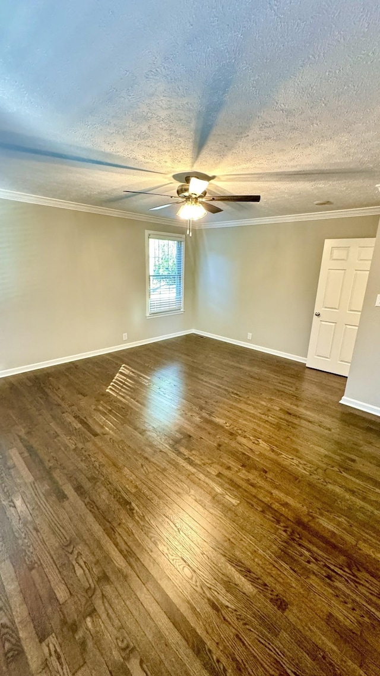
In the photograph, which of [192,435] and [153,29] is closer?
[153,29]

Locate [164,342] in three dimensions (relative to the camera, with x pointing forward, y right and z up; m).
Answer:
(5.51, -0.53, -0.09)

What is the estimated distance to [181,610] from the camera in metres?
1.29

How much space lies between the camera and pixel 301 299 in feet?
14.7

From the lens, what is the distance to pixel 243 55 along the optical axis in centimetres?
111

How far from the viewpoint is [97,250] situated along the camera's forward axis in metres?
4.33

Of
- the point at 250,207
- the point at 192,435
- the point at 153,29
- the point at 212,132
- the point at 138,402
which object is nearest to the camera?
the point at 153,29

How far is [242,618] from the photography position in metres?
1.27

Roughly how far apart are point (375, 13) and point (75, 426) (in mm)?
3210

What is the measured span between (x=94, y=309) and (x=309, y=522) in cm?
401

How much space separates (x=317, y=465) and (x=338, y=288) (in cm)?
272

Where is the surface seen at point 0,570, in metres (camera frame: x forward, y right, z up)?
(1.44, -1.02, -1.25)

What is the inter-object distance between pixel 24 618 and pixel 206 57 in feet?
8.64

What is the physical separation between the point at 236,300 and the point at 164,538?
4.38 meters

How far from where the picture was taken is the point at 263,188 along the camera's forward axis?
2928 mm

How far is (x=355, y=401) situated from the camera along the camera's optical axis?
10.6 feet

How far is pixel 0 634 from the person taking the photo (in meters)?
1.20

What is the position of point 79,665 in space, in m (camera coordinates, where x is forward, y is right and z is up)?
(1.10, -0.45, -1.34)

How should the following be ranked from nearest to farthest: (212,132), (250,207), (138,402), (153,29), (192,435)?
1. (153,29)
2. (212,132)
3. (192,435)
4. (138,402)
5. (250,207)

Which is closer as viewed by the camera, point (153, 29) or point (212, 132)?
point (153, 29)

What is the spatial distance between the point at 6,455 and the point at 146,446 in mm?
1179

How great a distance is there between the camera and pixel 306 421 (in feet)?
9.57

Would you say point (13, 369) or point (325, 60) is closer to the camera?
point (325, 60)
